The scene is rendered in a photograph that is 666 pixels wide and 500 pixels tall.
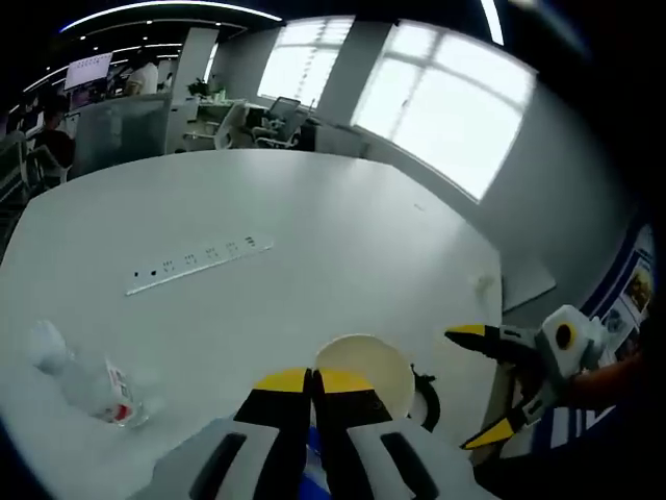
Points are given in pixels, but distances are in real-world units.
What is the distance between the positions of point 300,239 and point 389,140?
7.282ft

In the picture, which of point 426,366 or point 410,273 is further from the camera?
point 410,273

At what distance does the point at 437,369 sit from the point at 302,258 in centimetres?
32.0

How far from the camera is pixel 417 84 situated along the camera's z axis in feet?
5.104

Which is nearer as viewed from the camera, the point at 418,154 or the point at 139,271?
the point at 139,271

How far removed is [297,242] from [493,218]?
1.923 m

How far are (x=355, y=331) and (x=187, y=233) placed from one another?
0.355m

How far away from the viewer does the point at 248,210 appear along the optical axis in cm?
46.4

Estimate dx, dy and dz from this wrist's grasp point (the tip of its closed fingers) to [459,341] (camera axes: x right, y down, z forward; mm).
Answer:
(145, 32, 68)

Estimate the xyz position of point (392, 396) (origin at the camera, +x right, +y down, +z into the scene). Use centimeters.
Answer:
(4.0, 7.9, 11.0)

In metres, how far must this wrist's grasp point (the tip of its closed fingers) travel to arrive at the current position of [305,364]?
0.174

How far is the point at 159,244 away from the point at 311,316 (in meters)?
0.310

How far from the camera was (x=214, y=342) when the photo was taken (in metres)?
0.255

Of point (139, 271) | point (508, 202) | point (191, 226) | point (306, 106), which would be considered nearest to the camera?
point (139, 271)

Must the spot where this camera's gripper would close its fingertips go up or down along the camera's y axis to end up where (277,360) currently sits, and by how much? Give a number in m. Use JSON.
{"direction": "down", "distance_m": 0.078}

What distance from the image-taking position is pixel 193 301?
282 millimetres

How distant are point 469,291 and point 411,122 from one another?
2063 mm

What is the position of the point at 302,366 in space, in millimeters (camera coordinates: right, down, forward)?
(-30, 137, 271)

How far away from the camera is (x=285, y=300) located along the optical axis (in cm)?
33.6

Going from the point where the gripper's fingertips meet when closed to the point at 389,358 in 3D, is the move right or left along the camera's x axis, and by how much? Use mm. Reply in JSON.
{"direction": "right", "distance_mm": 42}

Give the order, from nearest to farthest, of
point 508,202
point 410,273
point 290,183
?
point 410,273 → point 290,183 → point 508,202

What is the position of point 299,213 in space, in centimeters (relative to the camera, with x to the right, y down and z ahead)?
(-6.1, -11.8, 51.3)

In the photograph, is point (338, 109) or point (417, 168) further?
point (338, 109)

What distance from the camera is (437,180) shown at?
5.963 ft

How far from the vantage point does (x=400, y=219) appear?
2.156 ft

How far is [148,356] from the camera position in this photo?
0.660ft

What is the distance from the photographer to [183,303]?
0.274 metres
